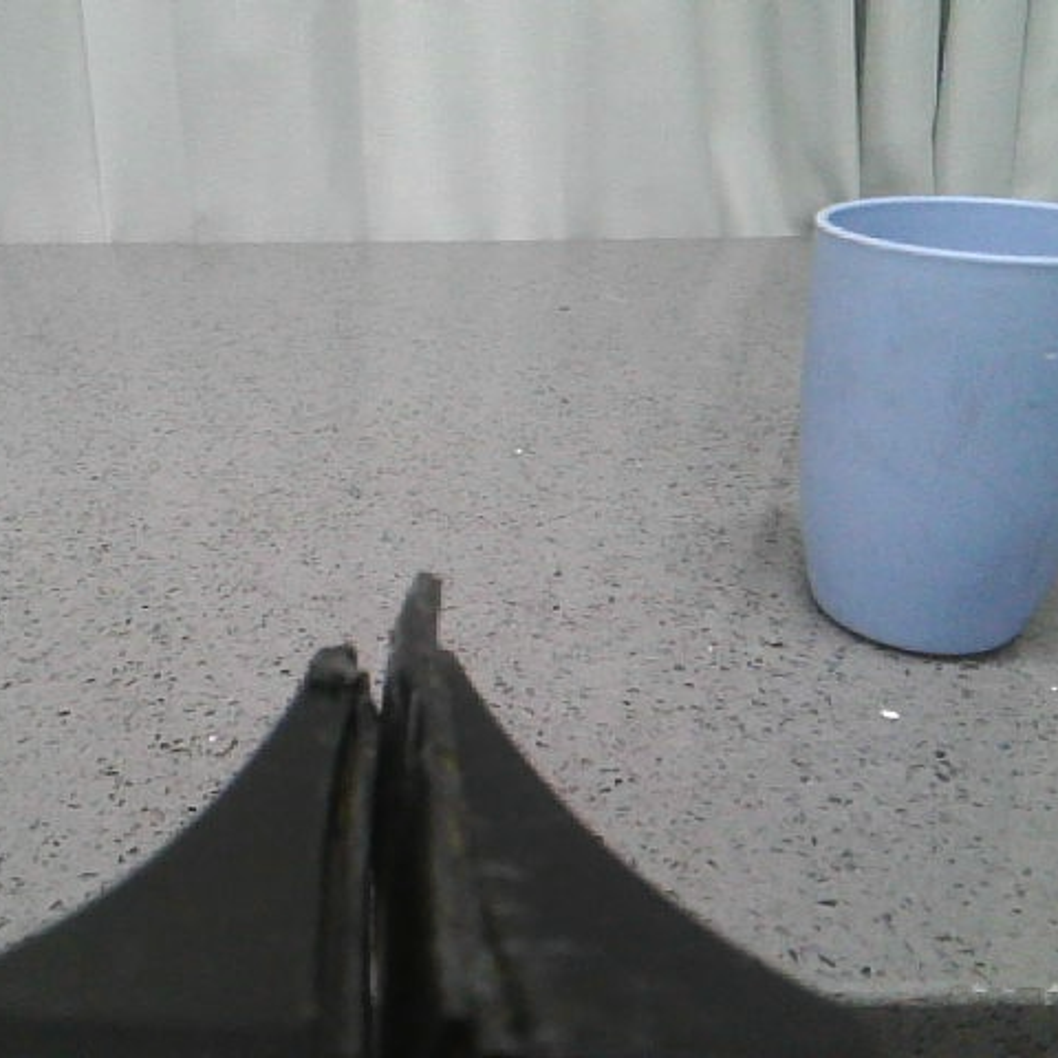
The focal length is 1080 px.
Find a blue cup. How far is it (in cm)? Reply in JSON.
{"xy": [951, 380], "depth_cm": 24.3}
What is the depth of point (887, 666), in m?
0.276
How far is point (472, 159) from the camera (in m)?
0.748
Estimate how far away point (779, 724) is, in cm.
25.5
